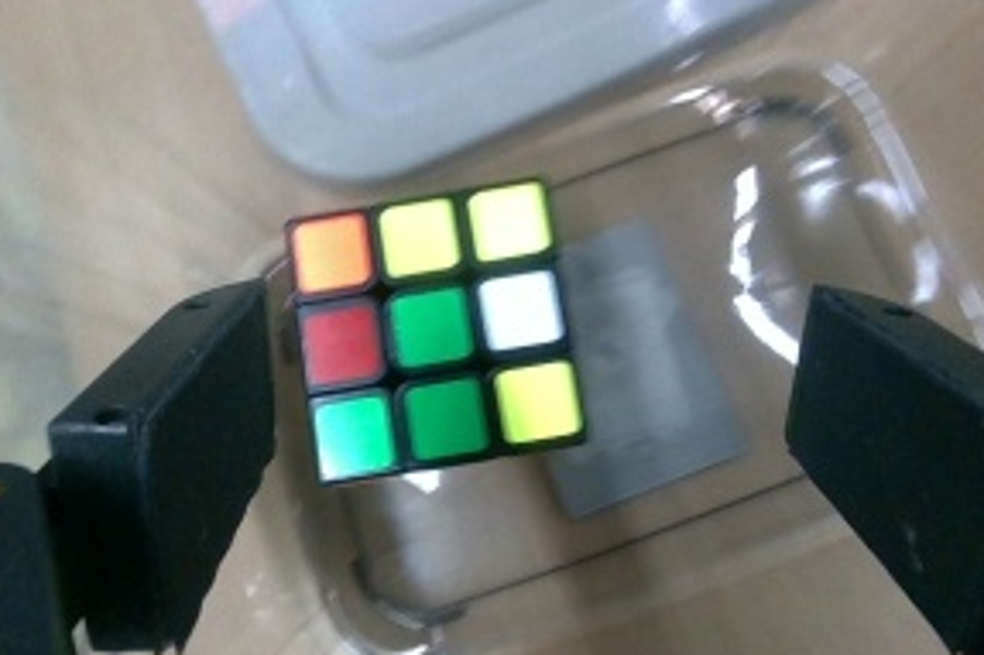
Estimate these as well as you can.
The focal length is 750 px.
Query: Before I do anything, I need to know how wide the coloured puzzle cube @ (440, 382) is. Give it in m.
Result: 0.056 meters
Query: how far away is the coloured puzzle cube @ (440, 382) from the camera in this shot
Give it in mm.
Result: 155 millimeters
